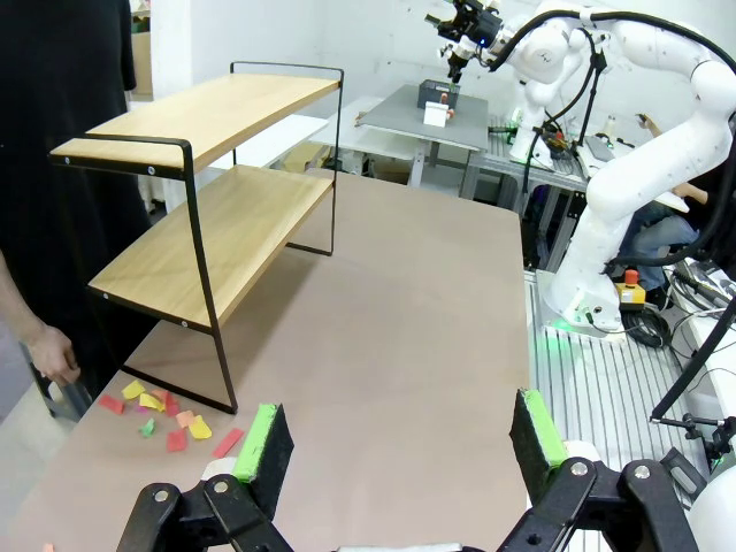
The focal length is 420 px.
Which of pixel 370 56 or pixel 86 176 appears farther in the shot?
pixel 370 56

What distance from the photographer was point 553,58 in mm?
837

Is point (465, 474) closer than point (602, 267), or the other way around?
point (465, 474)

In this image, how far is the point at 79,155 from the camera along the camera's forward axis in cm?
32.4

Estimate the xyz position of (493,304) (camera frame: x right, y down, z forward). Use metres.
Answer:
(0.228, 0.039, 0.755)

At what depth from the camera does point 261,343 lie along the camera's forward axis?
0.622m

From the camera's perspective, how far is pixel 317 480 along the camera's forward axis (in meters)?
0.456

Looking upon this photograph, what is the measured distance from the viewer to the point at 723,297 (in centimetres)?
89.3

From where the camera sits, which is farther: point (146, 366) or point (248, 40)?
point (248, 40)

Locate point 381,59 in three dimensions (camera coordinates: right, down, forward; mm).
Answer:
(84, -1952, 3286)

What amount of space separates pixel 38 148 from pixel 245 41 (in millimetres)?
2090

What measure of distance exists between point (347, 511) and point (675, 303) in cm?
101.1

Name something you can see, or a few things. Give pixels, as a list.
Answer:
- shelf [208,220]

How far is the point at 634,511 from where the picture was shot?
76 mm

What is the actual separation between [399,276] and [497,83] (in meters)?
2.806

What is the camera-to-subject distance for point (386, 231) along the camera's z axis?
921 mm

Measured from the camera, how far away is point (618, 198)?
74.7 centimetres

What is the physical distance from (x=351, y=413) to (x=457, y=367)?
0.185m
